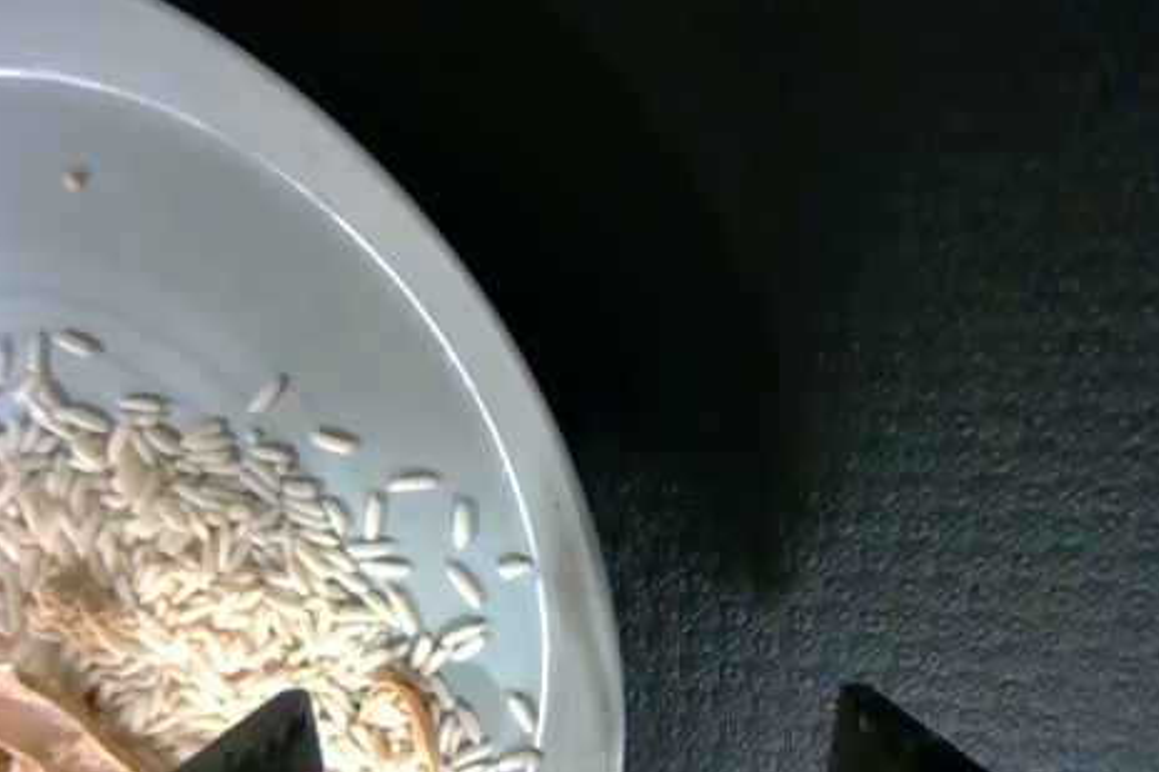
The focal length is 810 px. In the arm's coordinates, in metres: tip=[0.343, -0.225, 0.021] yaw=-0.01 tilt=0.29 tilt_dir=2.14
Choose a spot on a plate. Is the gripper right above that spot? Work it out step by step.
Plate: pixel (238, 253)
Where the gripper would land: (592, 671)
Error right in the picture ≈ -0.050 m
Error up in the picture ≈ 0.055 m
Picture right, in the arm's axes = (cos(yaw), sin(yaw)) = (cos(-0.01), sin(-0.01)) = (1.000, -0.010)
Picture up, in the arm's axes = (-sin(yaw), cos(yaw)) = (0.010, 1.000)
Move = error right × picture right + error up × picture up = -0.050 × (1.000, -0.010) + 0.055 × (0.010, 1.000) = (-0.049, 0.056) m
New position = tip + move = (0.343, -0.225) + (-0.049, 0.056) = (0.294, -0.169) m
Distance to move = √((-0.049)² + 0.056²) = 0.074 m
Lined up (within 0.02 m)? 0.074 ≥ 0.02, so no
